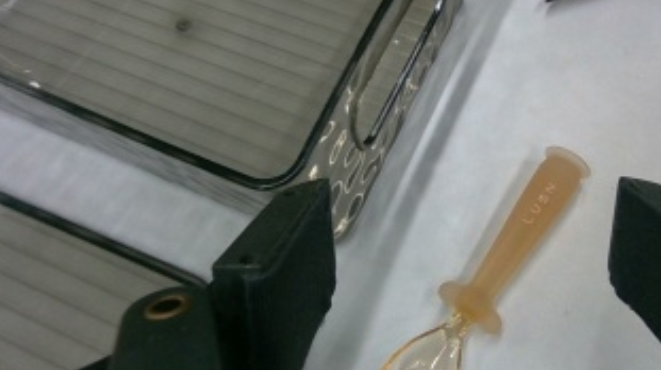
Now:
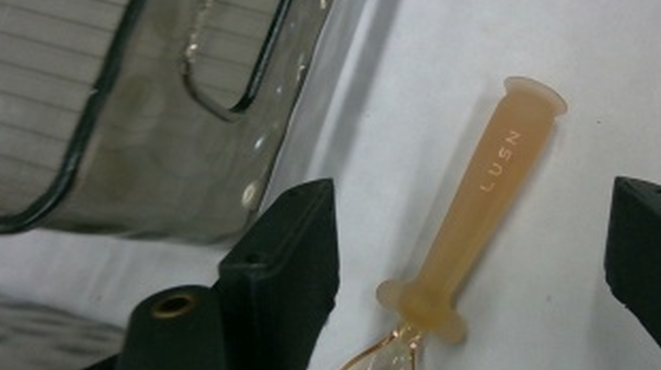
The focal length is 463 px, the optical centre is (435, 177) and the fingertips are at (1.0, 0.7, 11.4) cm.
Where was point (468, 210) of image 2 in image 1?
[512, 237]
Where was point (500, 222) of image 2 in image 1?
[534, 251]
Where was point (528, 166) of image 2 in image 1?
[557, 213]
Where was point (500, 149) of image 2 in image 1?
[540, 195]
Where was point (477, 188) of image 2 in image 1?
[521, 220]
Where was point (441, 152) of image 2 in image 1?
[493, 195]
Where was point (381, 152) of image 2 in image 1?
[449, 190]
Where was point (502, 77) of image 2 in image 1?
[543, 147]
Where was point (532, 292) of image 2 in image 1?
[553, 307]
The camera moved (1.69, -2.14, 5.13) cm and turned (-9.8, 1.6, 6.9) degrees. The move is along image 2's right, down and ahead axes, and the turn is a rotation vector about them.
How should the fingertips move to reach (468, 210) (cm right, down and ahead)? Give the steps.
Match in image 1: (512, 237)
Lens distortion: small
With the camera's turn undone = (512, 237) rotated by (9.8, -1.6, -6.9) degrees = (500, 149)
Shift in y = 149 - 210 = -61 px
Pixels from centre = 149 - 177 = -28 px
Depth = (focal length * move down - pixels from centre * move ahead) / shift = (463 * (-2.14) - (-28) * 5.13) / (-61) = (-990.82 - (-143.64)) / (-61) = -847.18 / (-61) = 13.9 cm
Right of the camera = (x - centre x) * depth / focal length = (468 - 435) * 13.9 / 463 = 1.0 cm
Down from the camera = (y - centre y) * depth / focal length = (210 - 177) * 13.9 / 463 = 1.0 cm
Offset = (right, down, depth) - fingertips = (1.0, 1.0, 13.9) - (1.0, 0.7, 11.4) = (0.0, 0.3, 2.5) cm
Between the fingers? no
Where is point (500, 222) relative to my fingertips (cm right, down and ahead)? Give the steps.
Match in image 1: (534, 251)
Lens distortion: small
With the camera's turn undone = (534, 251) rotated by (9.8, -1.6, -6.9) degrees = (523, 160)
Shift in y = 160 - 222 = -62 px
Pixels from centre = 160 - 177 = -17 px
Depth = (focal length * move down - pixels from centre * move ahead) / shift = (463 * (-2.14) - (-17) * 5.13) / (-62) = (-990.82 - (-87.21)) / (-62) = -903.61 / (-62) = 14.6 cm
Right of the camera = (x - centre x) * depth / focal length = (500 - 435) * 14.6 / 463 = 2.0 cm
Down from the camera = (y - centre y) * depth / focal length = (222 - 177) * 14.6 / 463 = 1.4 cm
Offset = (right, down, depth) - fingertips = (2.0, 1.4, 14.6) - (1.0, 0.7, 11.4) = (1.0, 0.7, 3.2) cm
Between the fingers? no
